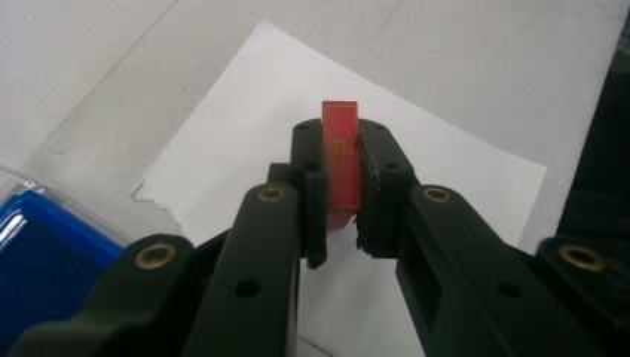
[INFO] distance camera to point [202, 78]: 14.3 centimeters
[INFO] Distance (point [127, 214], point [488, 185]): 14.9 centimeters
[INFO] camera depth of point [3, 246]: 10.4 centimeters
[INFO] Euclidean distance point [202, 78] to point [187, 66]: 0.9 centimeters
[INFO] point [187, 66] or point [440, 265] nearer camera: point [440, 265]
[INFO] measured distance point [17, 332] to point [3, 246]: 2.7 centimeters
